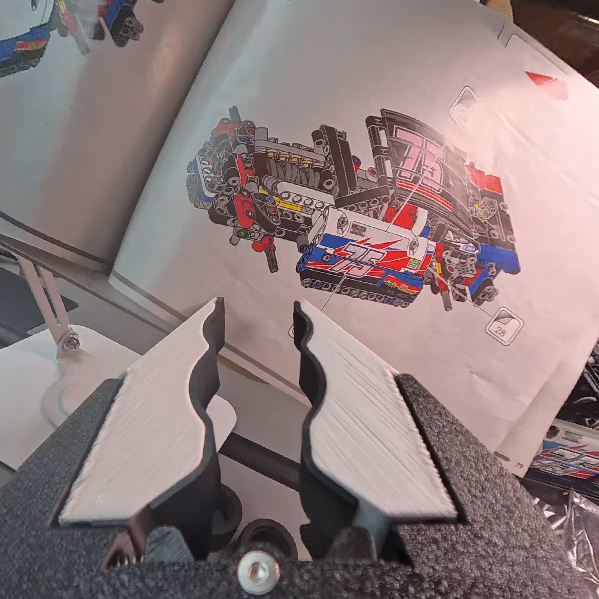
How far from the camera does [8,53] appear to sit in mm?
165

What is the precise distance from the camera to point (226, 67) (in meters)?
0.184

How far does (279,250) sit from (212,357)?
0.079m

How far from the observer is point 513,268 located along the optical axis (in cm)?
19.5

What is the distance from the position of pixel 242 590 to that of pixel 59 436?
5.0 cm

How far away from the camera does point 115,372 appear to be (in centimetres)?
34.1

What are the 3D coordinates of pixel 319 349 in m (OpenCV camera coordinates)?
(0.005, 0.015, 0.105)

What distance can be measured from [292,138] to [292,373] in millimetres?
108

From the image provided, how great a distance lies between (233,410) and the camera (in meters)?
0.362

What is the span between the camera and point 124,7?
173 millimetres

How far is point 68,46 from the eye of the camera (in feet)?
0.549

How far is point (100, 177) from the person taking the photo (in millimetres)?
171

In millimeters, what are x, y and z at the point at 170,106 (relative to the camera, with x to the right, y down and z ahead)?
(-65, -93, 185)

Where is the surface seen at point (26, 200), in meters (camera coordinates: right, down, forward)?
(-0.124, -0.044, 0.159)

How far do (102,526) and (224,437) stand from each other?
0.289 metres

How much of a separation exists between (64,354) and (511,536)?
0.383 m

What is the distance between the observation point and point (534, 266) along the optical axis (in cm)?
19.8

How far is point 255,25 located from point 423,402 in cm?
18.9
